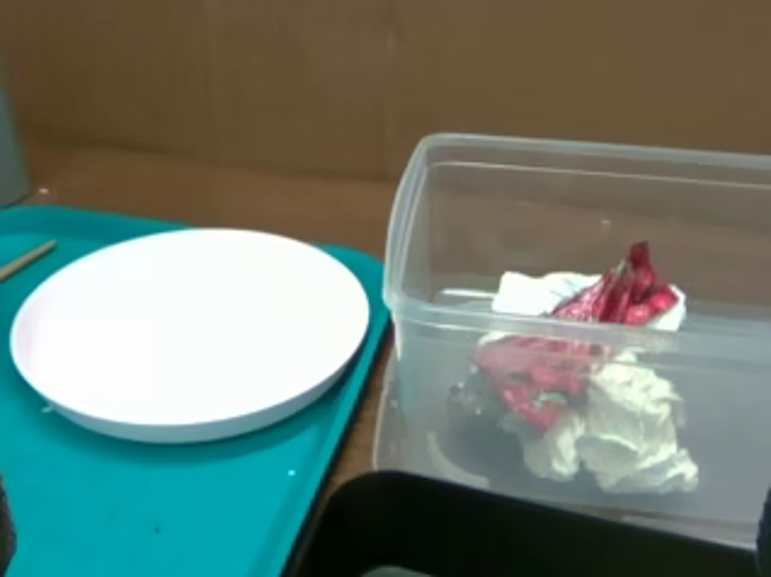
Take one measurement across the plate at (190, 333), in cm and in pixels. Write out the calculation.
Actual span ≈ 17.7 cm
Edge pixels: (13, 336), (362, 336)
Apparent span = 362 - 13 = 349 px
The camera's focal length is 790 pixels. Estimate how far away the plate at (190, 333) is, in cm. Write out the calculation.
Distance = focal length * actual span / apparent span = 790 * 17.7 / 349 = 40.1 cm
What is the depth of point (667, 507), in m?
0.31
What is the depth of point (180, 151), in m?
0.69
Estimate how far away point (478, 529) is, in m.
0.29
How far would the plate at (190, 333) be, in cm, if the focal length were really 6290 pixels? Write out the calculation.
Distance = focal length * actual span / apparent span = 6290 * 17.7 / 349 = 319.0 cm
